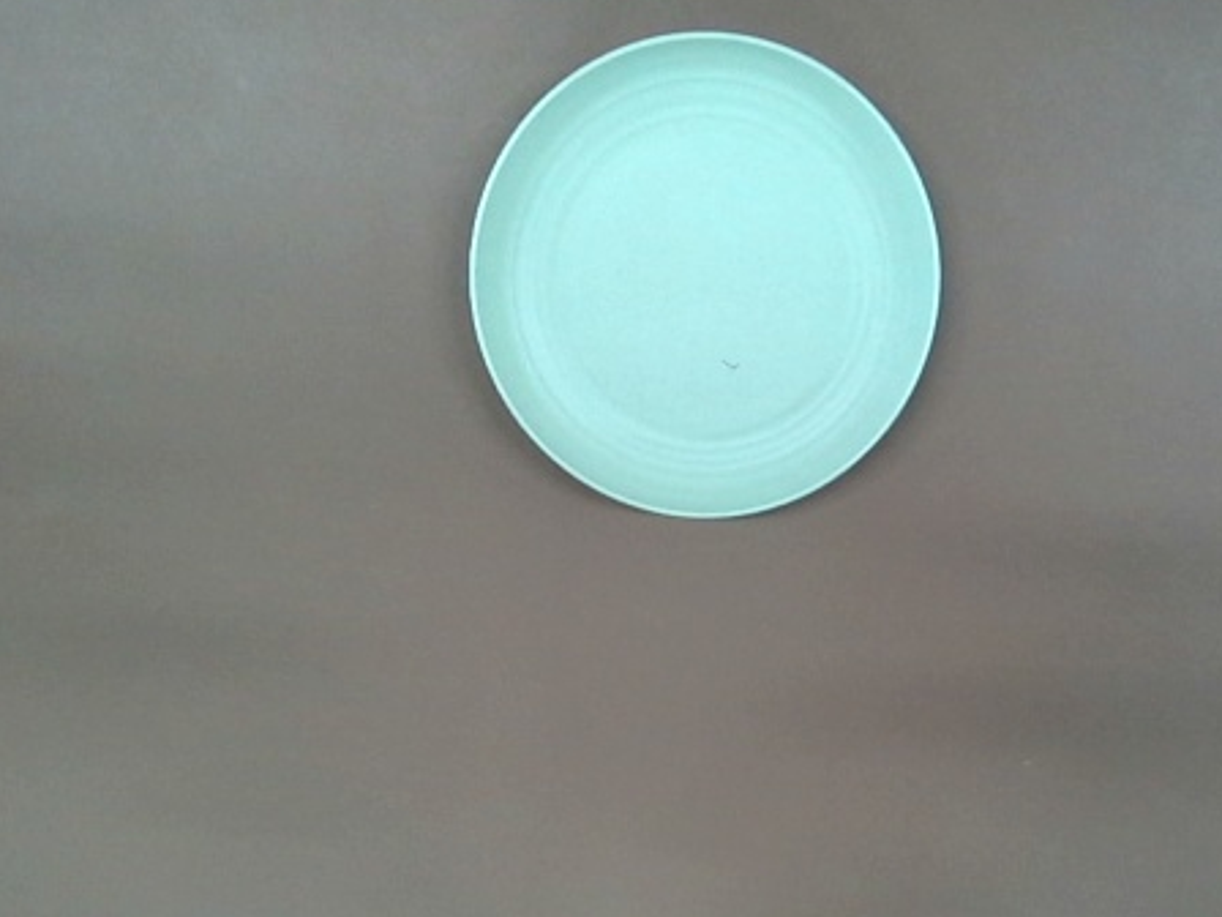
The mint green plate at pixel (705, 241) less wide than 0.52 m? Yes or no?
Yes
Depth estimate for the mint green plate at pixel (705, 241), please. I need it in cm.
Roughly 51.9 cm
